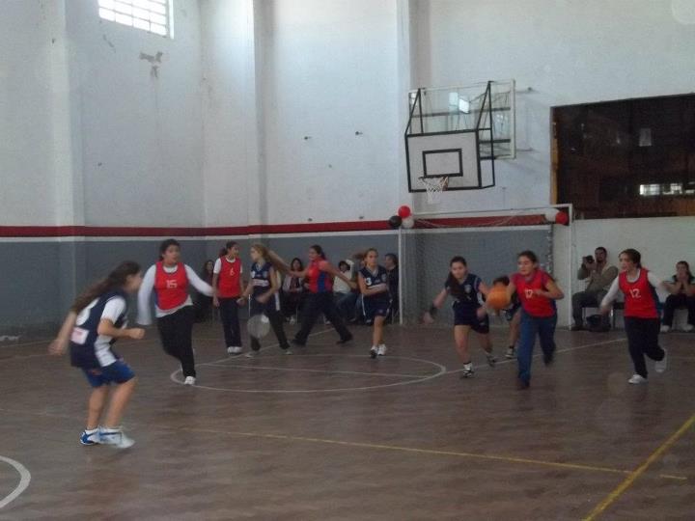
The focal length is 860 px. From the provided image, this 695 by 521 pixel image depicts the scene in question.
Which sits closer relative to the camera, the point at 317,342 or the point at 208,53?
the point at 317,342

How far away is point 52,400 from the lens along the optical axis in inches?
424

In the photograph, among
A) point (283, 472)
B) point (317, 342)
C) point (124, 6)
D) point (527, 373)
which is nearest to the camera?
point (283, 472)

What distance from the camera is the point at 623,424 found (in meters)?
8.56

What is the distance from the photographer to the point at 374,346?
46.0 feet

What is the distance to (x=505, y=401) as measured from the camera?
9.92 m

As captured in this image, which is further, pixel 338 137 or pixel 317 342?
pixel 338 137

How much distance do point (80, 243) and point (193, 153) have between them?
449 cm

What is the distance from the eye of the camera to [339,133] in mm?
21328

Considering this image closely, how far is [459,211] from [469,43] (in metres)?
3.87

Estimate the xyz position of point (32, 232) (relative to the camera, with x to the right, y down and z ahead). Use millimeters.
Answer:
(-6792, -614, 18531)

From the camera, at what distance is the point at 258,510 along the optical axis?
6.02 meters

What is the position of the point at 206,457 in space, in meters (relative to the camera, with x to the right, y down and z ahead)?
(-1.25, 1.74, 7.59)

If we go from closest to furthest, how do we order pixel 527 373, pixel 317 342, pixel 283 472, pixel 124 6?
pixel 283 472 < pixel 527 373 < pixel 317 342 < pixel 124 6

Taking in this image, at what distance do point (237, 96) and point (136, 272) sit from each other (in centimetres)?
1490

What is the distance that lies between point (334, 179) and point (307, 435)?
44.7 ft

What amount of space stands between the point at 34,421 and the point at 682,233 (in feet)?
44.2

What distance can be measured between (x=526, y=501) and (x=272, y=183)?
16953 mm

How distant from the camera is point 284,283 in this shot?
21.2m

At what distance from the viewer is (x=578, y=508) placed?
5855mm

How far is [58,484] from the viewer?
6828 millimetres

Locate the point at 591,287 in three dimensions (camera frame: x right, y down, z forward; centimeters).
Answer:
(509, 55, 1797)

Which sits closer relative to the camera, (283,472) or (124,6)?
(283,472)
